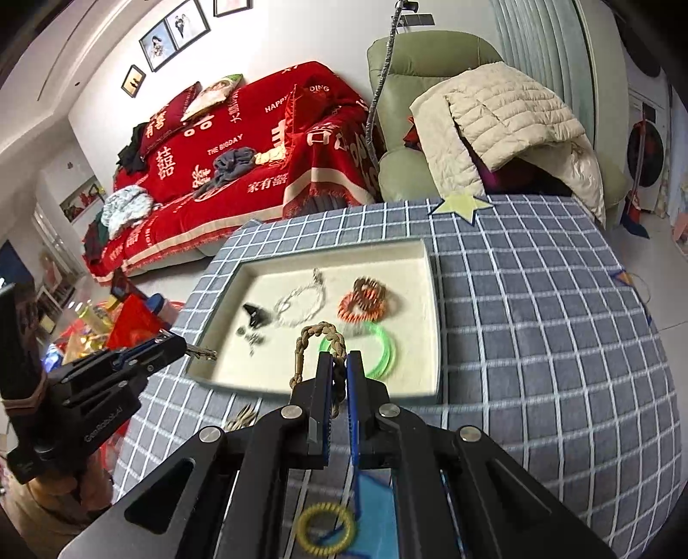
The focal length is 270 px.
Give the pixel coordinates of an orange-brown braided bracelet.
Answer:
[365, 303]

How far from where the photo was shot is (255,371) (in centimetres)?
30.1

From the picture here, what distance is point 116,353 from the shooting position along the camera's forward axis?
0.156 m

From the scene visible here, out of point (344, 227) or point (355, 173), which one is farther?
point (355, 173)

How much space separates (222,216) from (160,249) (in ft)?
2.016

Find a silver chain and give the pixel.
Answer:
(301, 303)

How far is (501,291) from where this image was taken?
27.6 cm

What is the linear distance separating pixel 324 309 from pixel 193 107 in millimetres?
1864

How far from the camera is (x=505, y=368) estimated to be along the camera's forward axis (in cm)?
21.7

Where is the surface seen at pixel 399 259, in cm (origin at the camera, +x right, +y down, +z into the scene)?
(8.7, -4.8, 35.8)

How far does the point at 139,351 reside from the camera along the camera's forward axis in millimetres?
157

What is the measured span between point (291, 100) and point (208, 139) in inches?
36.29

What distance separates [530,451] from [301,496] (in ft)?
0.691

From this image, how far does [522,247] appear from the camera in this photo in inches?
12.19

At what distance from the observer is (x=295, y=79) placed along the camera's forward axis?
45.99 inches

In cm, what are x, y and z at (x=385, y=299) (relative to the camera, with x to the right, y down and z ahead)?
(6.0, 0.6, 32.0)

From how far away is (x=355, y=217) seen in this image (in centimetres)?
46.9

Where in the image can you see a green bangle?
(388, 348)

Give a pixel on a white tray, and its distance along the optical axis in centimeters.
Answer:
[425,309], 29.4 centimeters

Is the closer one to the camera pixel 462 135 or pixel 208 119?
pixel 462 135

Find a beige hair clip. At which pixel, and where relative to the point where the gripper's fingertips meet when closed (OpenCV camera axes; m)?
(243, 417), offset (-0.106, 0.102, 0.132)

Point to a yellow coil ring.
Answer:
(327,526)

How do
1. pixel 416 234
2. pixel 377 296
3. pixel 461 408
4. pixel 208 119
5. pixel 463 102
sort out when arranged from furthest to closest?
pixel 208 119
pixel 463 102
pixel 416 234
pixel 377 296
pixel 461 408
